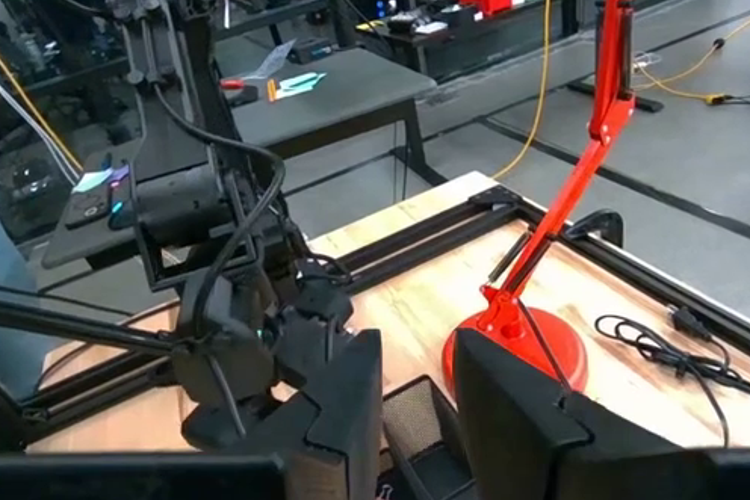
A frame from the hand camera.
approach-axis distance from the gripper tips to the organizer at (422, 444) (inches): 10.7
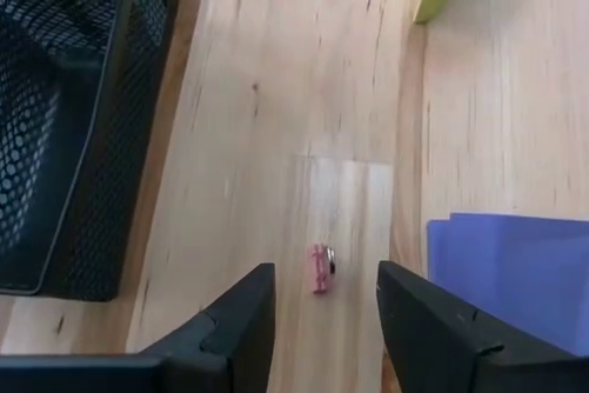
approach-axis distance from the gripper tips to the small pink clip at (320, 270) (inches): 0.9
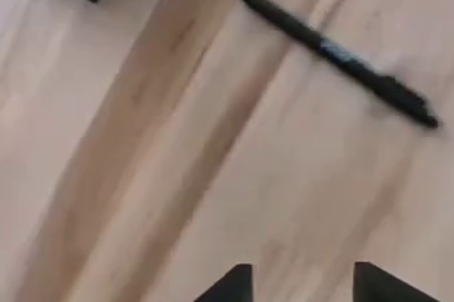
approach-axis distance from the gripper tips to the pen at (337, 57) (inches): 6.7
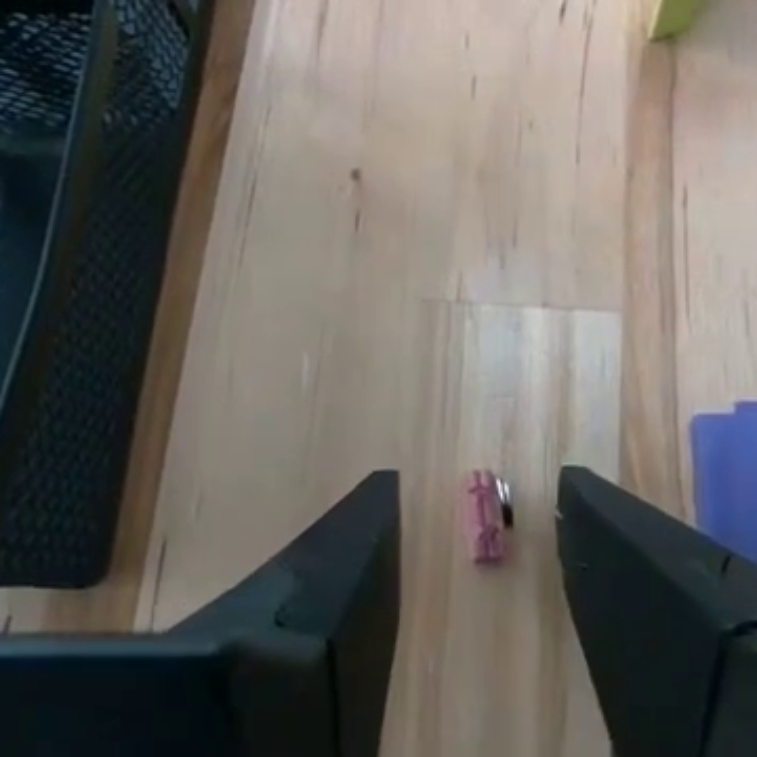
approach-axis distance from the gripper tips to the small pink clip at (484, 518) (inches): 0.5
